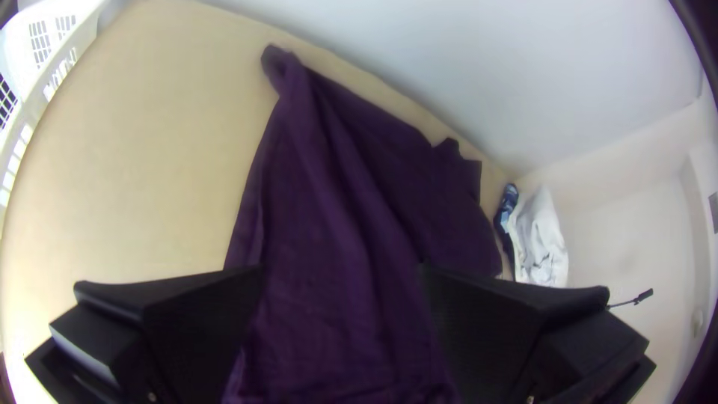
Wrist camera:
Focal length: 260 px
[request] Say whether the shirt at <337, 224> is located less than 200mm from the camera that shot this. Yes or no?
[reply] no
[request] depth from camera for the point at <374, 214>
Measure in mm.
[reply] 326mm
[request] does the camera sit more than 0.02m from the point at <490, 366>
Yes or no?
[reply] yes
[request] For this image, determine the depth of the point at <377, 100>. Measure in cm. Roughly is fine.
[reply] 42cm
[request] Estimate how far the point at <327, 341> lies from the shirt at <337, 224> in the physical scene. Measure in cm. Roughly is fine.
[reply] 13cm
